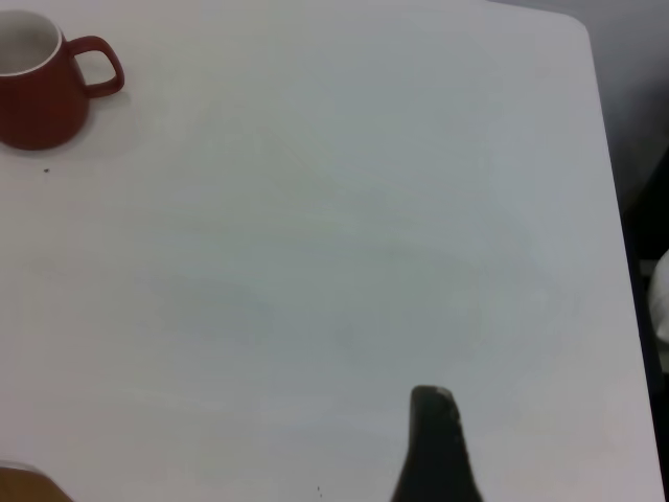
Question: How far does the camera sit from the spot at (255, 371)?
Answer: 46.9cm.

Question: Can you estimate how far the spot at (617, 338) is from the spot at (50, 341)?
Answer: 43.4cm.

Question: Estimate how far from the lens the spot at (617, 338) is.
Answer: 51.1cm.

